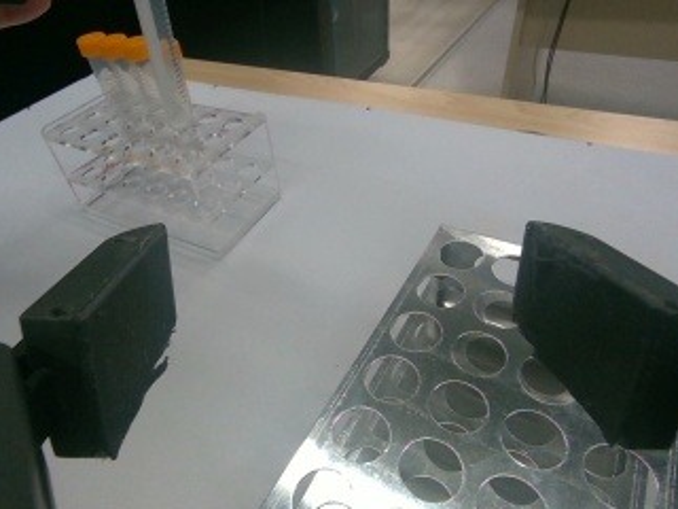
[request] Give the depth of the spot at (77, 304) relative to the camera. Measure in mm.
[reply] Looks like 66 mm.
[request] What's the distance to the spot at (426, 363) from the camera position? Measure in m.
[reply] Roughly 0.166 m from the viewpoint.
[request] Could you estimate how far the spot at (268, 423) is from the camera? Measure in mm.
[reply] 231 mm.
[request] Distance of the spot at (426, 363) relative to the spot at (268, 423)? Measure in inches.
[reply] Straight line: 4.1 in.
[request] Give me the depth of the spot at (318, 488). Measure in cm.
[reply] Approximately 13.7 cm.
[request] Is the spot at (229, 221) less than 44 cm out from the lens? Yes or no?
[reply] Yes
